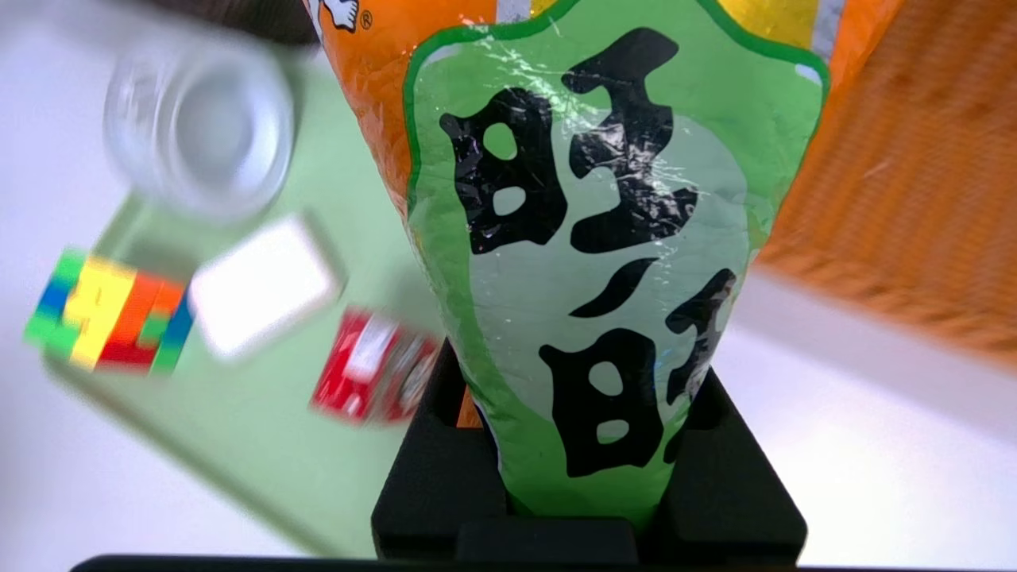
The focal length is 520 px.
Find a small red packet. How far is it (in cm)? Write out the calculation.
Pixel: (376, 374)
Endpoints: (358, 422), (395, 321)
Size in the image = √((395 − 358)² + (422 − 321)²) = 108 px
Physical size ≈ 4.9 cm
Depth = focal length × physical size ÷ size in the image = 520 × 4.9 ÷ 108 = 23.6 cm
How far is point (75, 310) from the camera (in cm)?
29.5
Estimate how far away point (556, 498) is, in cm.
7.0
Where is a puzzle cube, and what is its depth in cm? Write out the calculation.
Pixel: (111, 320)
Endpoints: (94, 368), (128, 267)
Size in the image = √((128 − 94)² + (368 − 267)²) = 107 px
Physical size ≈ 5.9 cm
Depth = focal length × physical size ÷ size in the image = 520 × 5.9 ÷ 107 = 28.7 cm
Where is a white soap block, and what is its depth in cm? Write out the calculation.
Pixel: (270, 283)
Endpoints: (198, 324), (320, 250)
Size in the image = √((320 − 198)² + (324 − 250)²) = 143 px
Physical size ≈ 8.5 cm
Depth = focal length × physical size ÷ size in the image = 520 × 8.5 ÷ 143 = 30.9 cm
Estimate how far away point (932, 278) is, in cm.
28.3
